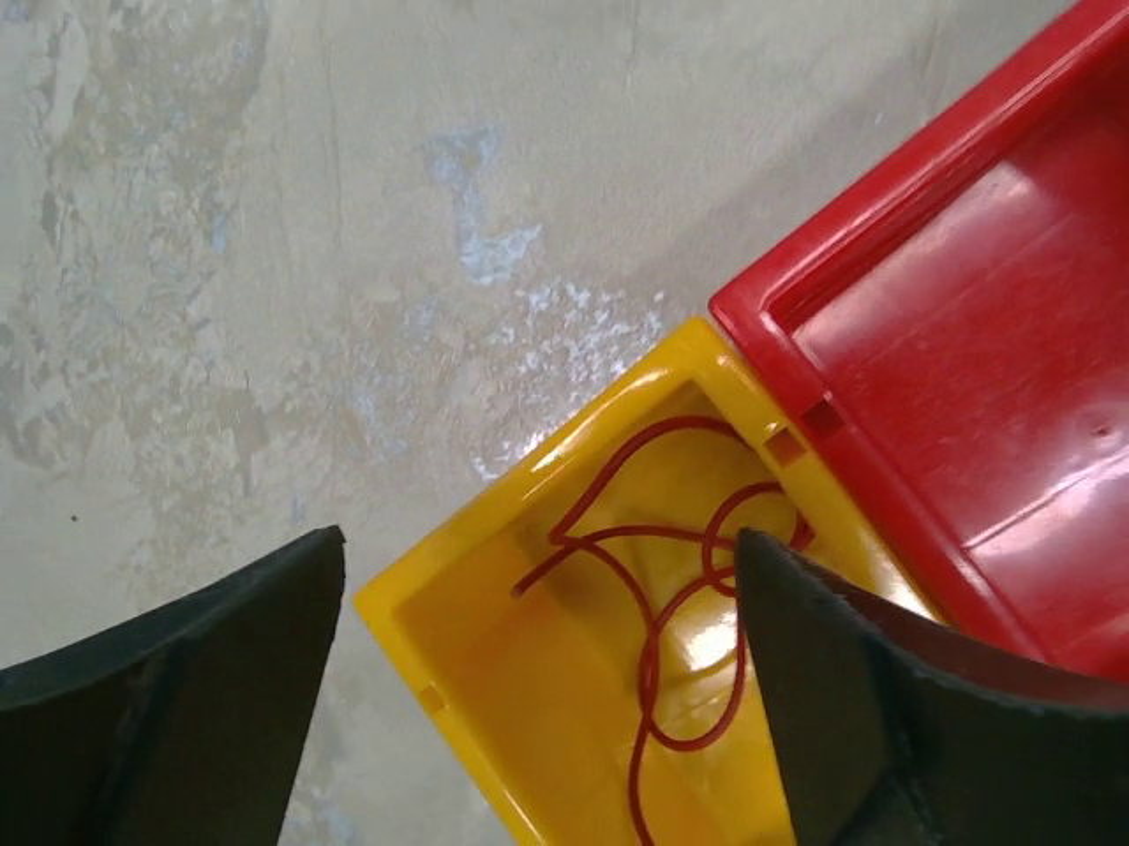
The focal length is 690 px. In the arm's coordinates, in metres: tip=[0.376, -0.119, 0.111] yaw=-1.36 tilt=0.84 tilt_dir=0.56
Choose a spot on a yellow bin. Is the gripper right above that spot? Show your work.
Yellow bin: at (433, 617)
Where the gripper would land: (641, 484)
Error right in the picture ≈ -0.042 m
Error up in the picture ≈ -0.031 m
Picture right, in the arm's axes = (cos(yaw), sin(yaw)) = (cos(-1.36), sin(-1.36)) = (0.209, -0.978)
Picture up, in the arm's axes = (-sin(yaw), cos(yaw)) = (0.978, 0.209)
Move = error right × picture right + error up × picture up = -0.042 × (0.209, -0.978) + (-0.031) × (0.978, 0.209) = (-0.039, 0.035) m
Target = tip + move = (0.376, -0.119) + (-0.039, 0.035) = (0.337, -0.084) m
Distance to move = √((-0.039)² + 0.035²) = 0.052 m
Lined up (within 0.02 m)? 0.052 ≥ 0.02, so no
